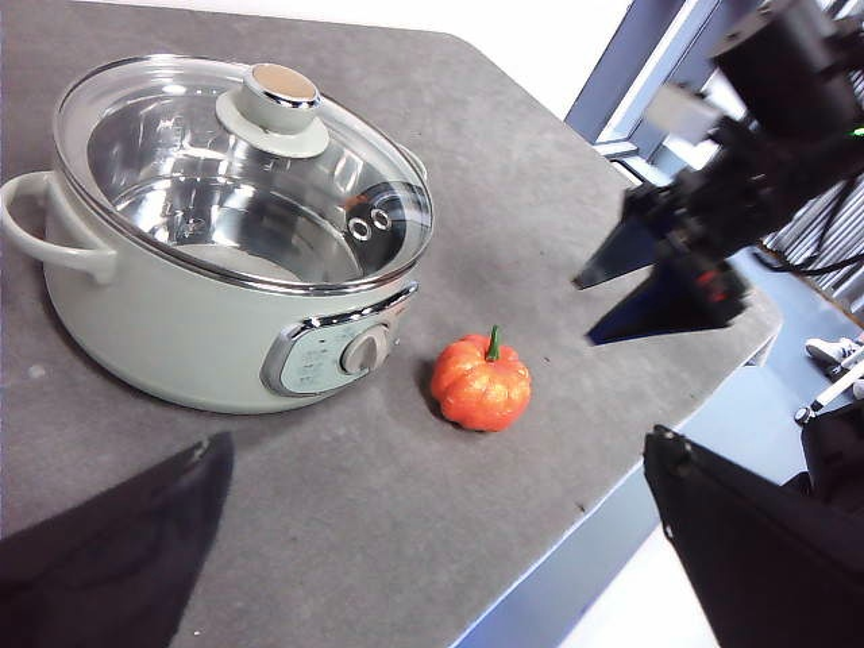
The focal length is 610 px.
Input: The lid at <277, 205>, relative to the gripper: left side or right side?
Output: left
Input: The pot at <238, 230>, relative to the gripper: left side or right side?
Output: left
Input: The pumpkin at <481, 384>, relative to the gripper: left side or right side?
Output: right
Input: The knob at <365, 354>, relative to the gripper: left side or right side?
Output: left
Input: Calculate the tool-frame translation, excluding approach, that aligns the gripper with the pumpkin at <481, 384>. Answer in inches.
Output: 1.2 right; 5.6 down
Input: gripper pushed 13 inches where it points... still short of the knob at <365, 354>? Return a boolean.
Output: false
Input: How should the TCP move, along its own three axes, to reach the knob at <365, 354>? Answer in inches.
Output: 2.0 left; 3.4 down; 10.0 forward
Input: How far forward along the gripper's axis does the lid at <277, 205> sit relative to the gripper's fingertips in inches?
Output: 14.6
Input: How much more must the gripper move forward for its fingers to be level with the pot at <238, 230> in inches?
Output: 15.1
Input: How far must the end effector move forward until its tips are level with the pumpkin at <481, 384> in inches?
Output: 12.6
